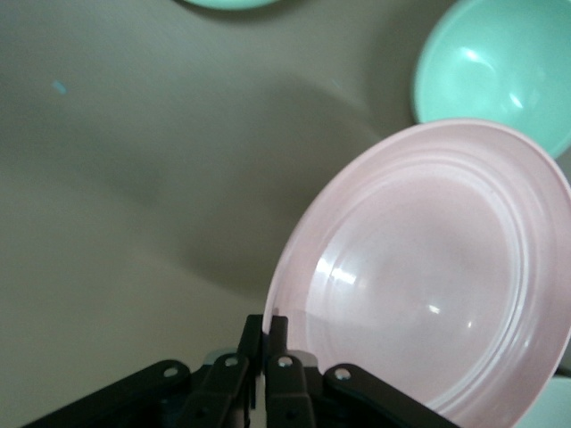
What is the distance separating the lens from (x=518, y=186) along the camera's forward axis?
17.2 centimetres

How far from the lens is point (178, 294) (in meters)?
0.348

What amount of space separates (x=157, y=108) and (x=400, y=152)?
0.740 ft

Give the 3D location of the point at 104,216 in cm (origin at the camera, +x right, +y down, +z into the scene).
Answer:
(-17.3, -0.2, 32.3)

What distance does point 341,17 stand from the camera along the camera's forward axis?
0.285m

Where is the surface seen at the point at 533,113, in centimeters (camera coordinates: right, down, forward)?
(20.6, -8.8, 28.8)

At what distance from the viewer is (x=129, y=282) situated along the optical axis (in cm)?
34.2

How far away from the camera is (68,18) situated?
10.96 inches

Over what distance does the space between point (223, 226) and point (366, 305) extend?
186mm

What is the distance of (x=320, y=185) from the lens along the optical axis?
0.323m

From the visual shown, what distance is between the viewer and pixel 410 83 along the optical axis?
301mm

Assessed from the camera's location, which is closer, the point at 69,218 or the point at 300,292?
the point at 300,292

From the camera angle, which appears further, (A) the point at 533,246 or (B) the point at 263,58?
(B) the point at 263,58

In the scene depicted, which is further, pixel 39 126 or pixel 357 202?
pixel 39 126

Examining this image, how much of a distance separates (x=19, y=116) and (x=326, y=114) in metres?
0.267

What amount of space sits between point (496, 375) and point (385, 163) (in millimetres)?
142

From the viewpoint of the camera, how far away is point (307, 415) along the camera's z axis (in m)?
0.086

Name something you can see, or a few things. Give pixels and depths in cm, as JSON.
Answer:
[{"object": "green bowl", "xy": [500, 67], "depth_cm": 28.6}, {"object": "pink plate", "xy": [428, 277], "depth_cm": 18.2}]
